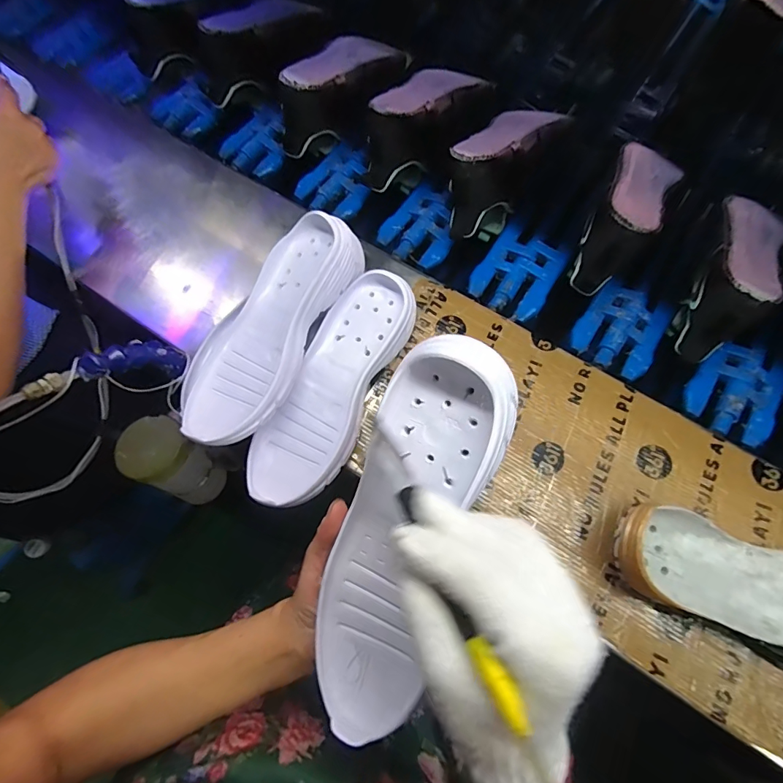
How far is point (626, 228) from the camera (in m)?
0.465
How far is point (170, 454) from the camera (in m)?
0.495
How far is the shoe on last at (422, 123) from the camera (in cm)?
58.4
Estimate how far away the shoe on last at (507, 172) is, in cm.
54.8
